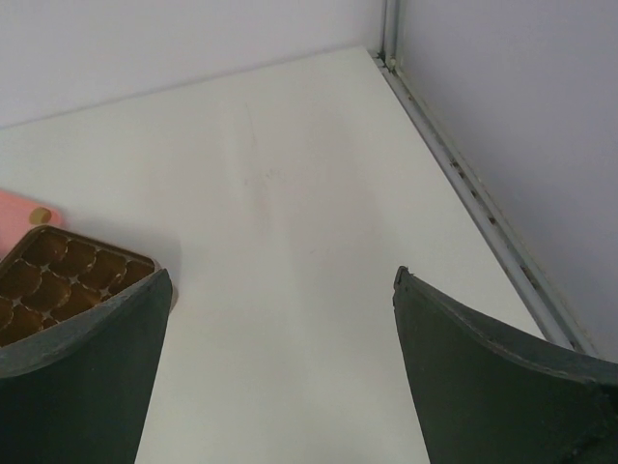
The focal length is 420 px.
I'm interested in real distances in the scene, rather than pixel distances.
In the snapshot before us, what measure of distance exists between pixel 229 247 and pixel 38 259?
8.31 inches

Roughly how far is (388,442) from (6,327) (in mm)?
383

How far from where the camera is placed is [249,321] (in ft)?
1.41

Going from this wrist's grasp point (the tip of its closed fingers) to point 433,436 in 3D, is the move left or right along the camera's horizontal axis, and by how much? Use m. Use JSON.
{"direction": "right", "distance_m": 0.043}

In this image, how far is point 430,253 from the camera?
1.521ft

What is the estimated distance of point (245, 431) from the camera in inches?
14.48

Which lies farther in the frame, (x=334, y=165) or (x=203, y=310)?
(x=334, y=165)

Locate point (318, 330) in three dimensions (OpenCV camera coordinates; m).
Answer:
(0.008, 0.098, 0.420)

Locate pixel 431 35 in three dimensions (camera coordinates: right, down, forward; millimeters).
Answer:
(175, -283, 607)

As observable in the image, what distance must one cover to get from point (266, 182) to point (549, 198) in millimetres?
326

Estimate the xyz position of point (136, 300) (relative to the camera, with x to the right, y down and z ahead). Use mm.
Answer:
(-47, 19, 111)

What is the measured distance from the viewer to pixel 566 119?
1.327ft

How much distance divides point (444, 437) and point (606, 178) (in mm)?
368

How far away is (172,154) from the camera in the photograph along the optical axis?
591mm

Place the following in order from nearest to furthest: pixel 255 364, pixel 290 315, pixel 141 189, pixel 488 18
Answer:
pixel 255 364
pixel 290 315
pixel 488 18
pixel 141 189

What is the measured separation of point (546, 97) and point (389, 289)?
0.807ft

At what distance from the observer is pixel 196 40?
64.5 centimetres

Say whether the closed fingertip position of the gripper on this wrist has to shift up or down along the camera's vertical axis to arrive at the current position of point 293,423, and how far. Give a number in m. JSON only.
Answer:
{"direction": "down", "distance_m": 0.154}

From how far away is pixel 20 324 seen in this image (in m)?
0.40

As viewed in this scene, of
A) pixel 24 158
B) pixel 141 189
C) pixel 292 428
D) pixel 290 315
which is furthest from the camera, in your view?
pixel 24 158

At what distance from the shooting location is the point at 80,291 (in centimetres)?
41.6

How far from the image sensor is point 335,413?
373 millimetres

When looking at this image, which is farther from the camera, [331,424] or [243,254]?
[243,254]

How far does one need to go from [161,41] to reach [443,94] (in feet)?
1.43

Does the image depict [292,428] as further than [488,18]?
No

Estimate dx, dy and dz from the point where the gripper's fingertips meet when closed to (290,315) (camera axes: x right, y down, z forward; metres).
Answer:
(-0.010, 0.069, 0.282)

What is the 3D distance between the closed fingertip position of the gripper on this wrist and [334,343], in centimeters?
27.9
